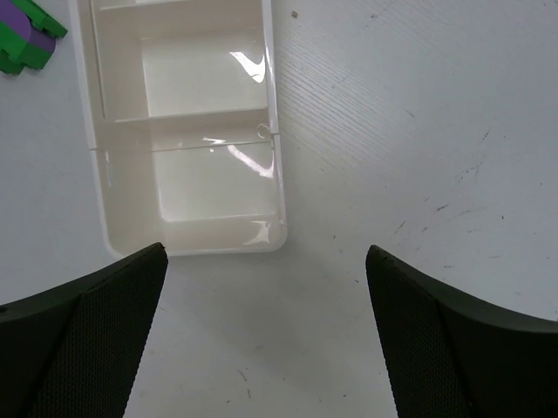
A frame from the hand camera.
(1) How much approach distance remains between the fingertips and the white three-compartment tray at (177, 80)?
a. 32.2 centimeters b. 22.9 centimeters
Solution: b
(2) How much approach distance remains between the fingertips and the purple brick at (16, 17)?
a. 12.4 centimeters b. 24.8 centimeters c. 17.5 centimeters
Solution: b
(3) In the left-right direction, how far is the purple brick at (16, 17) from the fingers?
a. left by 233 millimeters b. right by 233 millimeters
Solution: a
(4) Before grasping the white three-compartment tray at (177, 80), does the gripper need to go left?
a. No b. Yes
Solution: b
